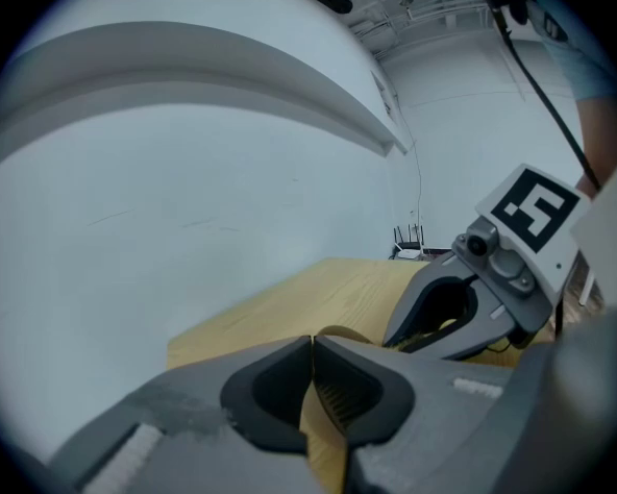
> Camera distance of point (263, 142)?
Depth: 45.0 cm.
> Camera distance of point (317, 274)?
Depth: 49.2 cm.
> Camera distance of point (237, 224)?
Depth: 40.4 cm.
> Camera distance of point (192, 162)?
Depth: 31.1 cm.
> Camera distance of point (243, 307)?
Depth: 37.5 cm.
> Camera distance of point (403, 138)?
Depth: 134.9 cm.
